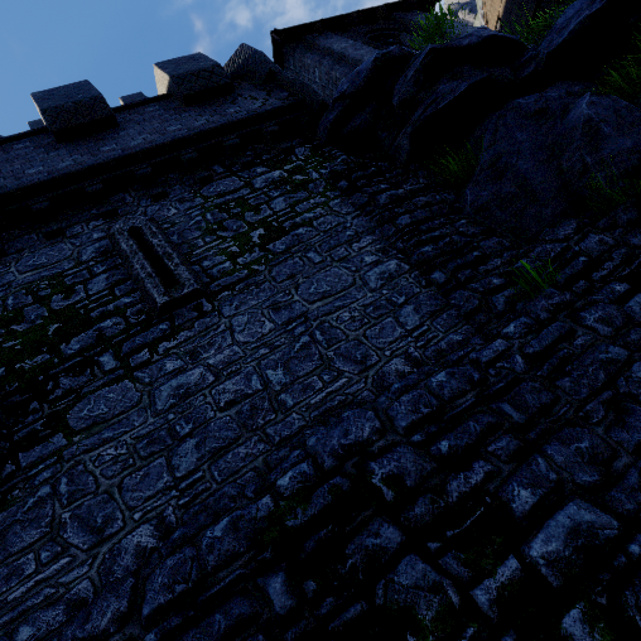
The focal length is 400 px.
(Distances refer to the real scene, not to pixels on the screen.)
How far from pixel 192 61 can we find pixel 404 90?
5803 millimetres

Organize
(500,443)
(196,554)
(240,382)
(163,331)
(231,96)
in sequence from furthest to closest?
1. (231,96)
2. (163,331)
3. (240,382)
4. (500,443)
5. (196,554)

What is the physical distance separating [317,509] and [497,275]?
14.0ft

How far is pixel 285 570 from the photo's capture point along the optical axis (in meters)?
3.41

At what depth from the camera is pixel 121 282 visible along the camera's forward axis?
6.46 meters

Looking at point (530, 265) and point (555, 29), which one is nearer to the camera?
point (530, 265)

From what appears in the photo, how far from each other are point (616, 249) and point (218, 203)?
660 centimetres

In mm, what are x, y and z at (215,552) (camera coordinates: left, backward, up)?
(961, -3517, -2103)

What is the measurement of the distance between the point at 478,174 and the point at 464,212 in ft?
2.45

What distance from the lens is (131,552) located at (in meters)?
3.83

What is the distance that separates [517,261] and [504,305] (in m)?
1.02

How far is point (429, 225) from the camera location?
7.02 m

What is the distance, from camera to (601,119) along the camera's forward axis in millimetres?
6659

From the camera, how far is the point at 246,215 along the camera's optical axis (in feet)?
25.0

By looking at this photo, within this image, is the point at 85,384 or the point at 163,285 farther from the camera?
the point at 163,285

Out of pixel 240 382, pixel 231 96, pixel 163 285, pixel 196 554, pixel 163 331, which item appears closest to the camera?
pixel 196 554

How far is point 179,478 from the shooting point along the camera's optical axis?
431 centimetres

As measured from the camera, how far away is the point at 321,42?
13262 mm

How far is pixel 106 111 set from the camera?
30.0ft

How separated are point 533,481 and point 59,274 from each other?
7.27m

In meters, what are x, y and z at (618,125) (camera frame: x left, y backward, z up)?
(-4.62, -6.61, 3.01)

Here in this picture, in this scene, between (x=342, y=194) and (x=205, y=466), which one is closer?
(x=205, y=466)

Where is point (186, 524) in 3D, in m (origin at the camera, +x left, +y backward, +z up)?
(1.38, -3.97, -2.09)
